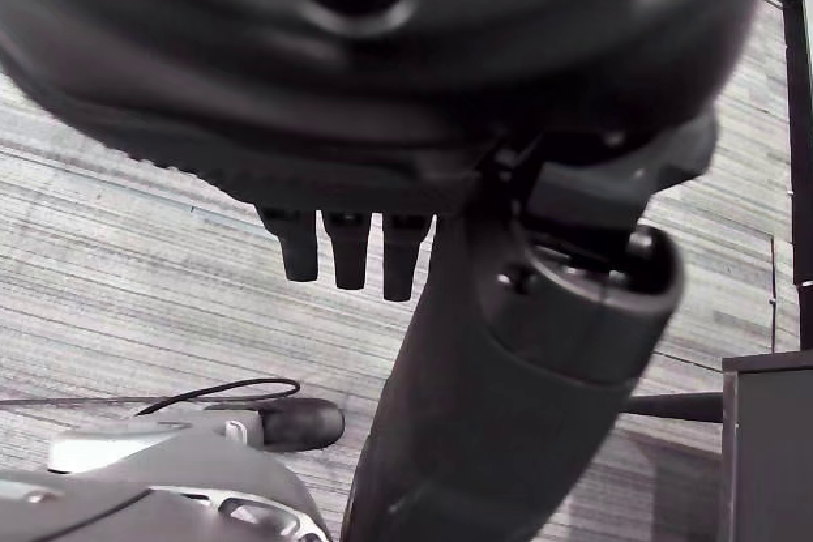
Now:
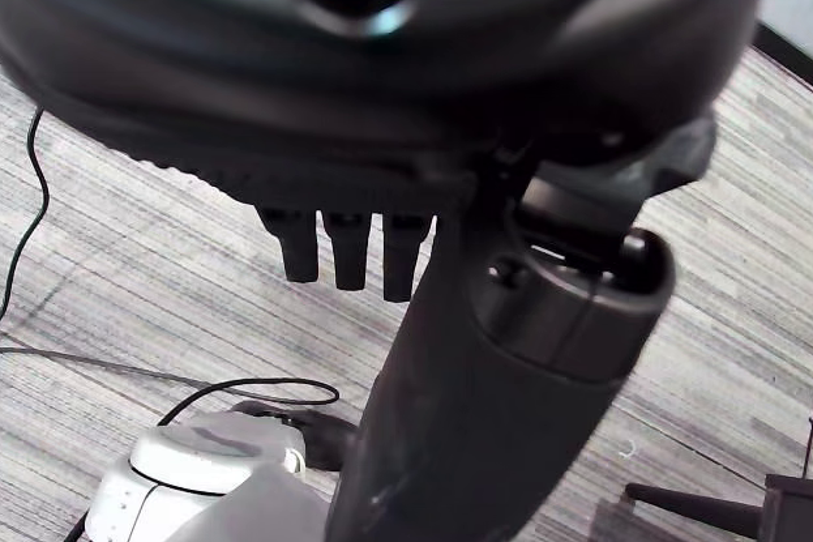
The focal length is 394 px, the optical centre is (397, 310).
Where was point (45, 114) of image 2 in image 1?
hidden
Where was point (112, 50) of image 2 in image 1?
on the gripper
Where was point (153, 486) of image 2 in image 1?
hidden
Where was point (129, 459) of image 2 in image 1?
hidden
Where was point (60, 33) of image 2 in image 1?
on the gripper
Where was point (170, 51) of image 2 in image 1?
on the gripper
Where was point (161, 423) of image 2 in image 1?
hidden
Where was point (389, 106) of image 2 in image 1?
on the gripper
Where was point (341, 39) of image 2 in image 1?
on the gripper
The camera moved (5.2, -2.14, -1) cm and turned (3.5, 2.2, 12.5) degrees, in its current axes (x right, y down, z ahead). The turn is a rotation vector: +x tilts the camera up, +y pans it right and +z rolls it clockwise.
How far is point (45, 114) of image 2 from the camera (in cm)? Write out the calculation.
Match in image 1: hidden, so can't triangulate
Depth by eye ≈ 98.8 cm
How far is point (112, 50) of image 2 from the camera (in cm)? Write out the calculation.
Match in image 1: it moves with the camera, so can't triangulate
Depth by eye ≈ 4.2 cm
